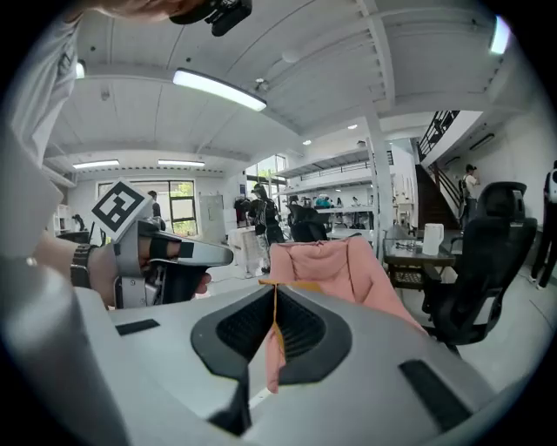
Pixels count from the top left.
Question: Range to point 177,216?
Answer: 4.1 m

Question: Quick one: depth of point 338,289?
Answer: 0.7 m

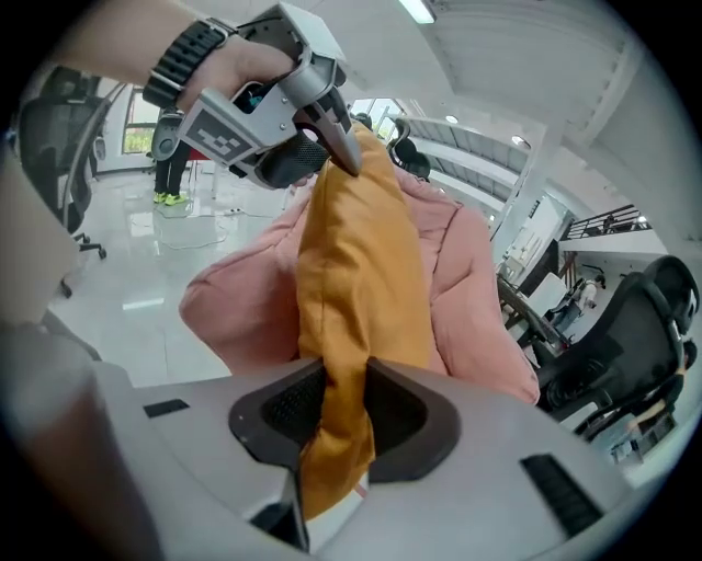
Question: Range to point 443,237?
Answer: 0.6 m

Question: Quick one: depth of point 465,328?
Answer: 0.4 m

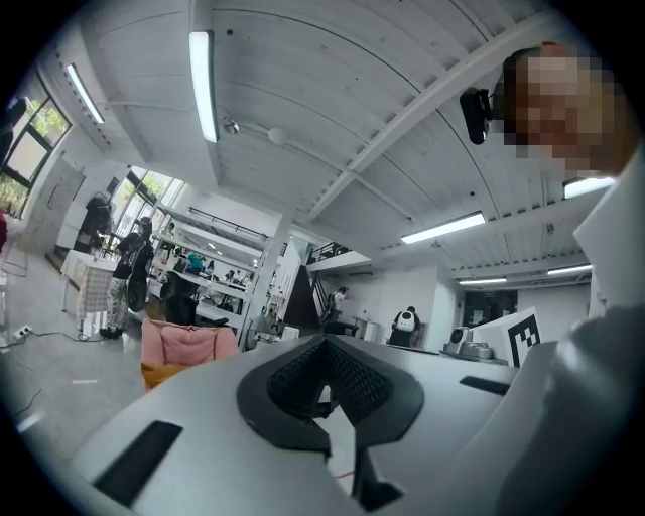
Question: Range to point 440,343?
Answer: 3.0 m

Question: Quick one: depth of point 258,308?
Answer: 2.3 m

